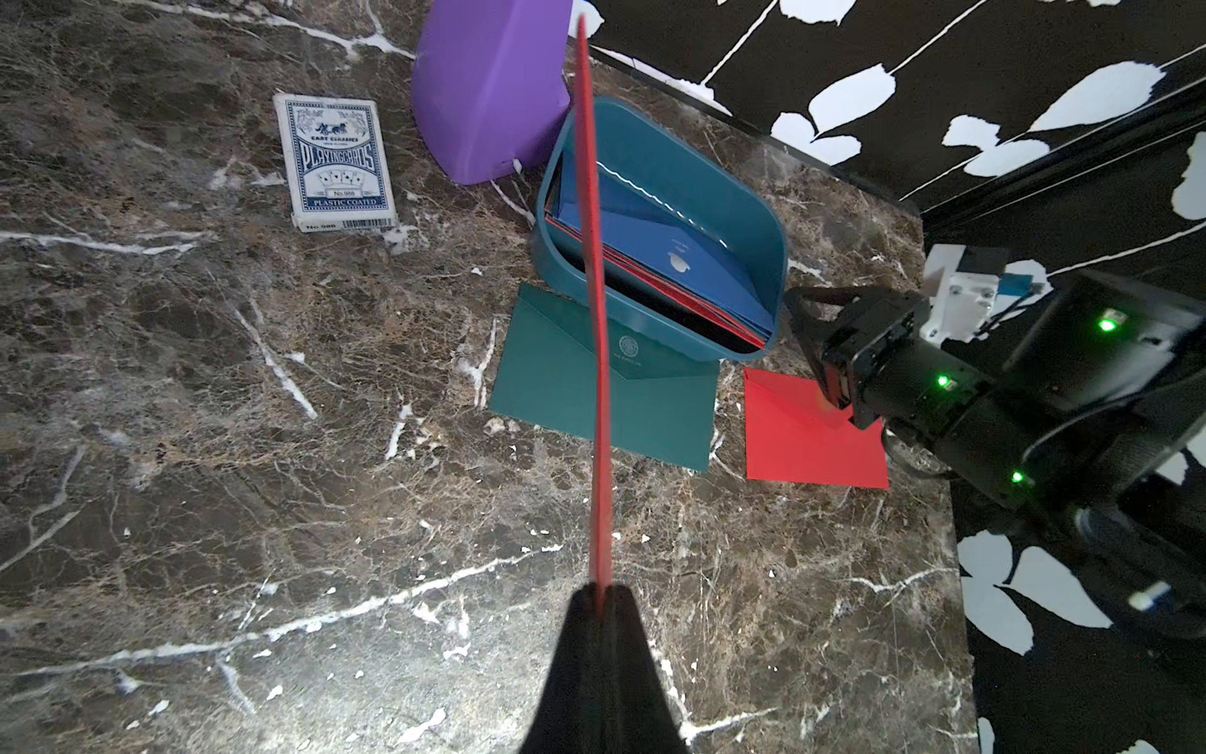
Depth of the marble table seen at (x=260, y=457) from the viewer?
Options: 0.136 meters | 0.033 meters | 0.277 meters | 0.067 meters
0.277 meters

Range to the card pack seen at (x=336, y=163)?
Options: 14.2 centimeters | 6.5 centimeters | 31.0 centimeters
31.0 centimeters

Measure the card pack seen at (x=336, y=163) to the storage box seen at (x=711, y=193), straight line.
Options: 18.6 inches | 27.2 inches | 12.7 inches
12.7 inches

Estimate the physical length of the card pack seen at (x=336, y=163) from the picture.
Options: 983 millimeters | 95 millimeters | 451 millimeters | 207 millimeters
95 millimeters

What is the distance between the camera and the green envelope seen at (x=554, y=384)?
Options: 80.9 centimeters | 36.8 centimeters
36.8 centimeters

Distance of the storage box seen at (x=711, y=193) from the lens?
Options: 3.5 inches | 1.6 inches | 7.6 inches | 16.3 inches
16.3 inches

